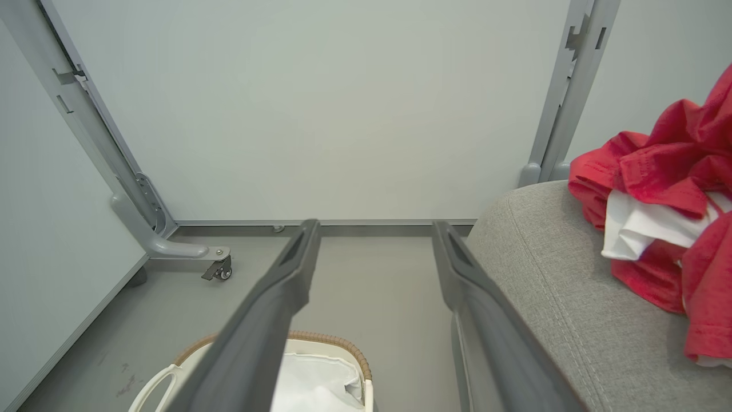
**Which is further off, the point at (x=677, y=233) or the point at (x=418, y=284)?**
the point at (x=418, y=284)

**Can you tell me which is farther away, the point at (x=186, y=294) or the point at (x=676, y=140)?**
the point at (x=186, y=294)

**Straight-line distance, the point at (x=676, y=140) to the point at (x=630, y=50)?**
43 centimetres

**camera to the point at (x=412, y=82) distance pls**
55 centimetres

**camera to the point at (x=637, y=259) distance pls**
21 centimetres

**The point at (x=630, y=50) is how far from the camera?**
48 centimetres

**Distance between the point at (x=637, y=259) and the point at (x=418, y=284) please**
48 centimetres

